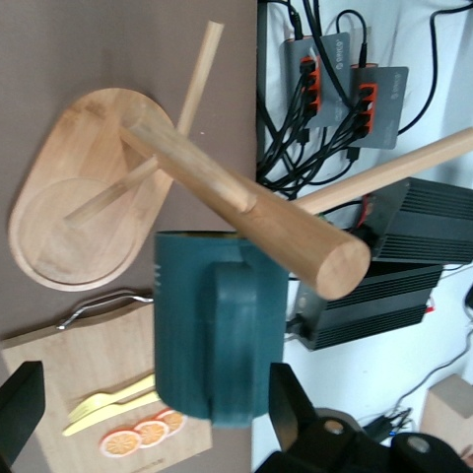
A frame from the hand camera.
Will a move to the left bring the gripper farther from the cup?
yes
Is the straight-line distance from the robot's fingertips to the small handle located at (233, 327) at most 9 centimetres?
yes
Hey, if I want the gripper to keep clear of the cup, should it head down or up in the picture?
down
